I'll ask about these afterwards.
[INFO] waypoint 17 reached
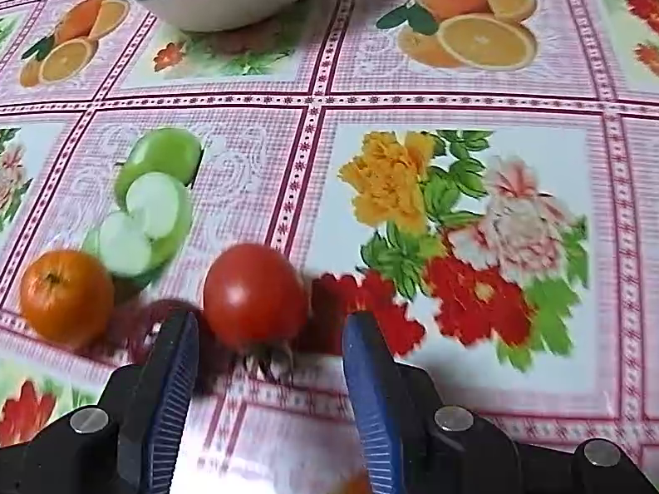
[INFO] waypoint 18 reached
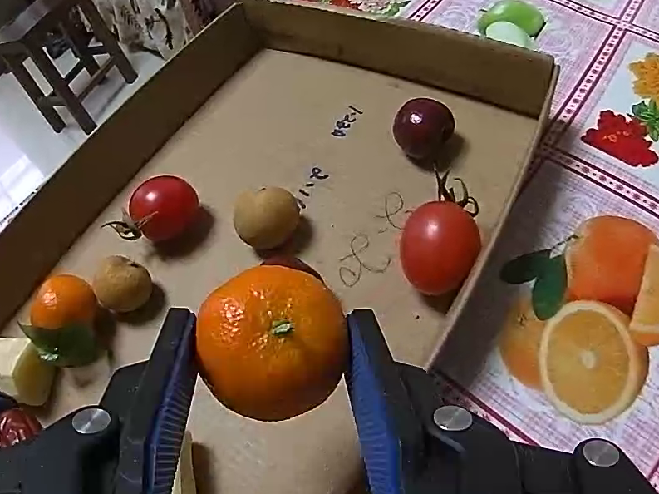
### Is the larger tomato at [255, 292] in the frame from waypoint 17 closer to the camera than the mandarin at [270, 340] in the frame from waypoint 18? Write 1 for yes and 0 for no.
0

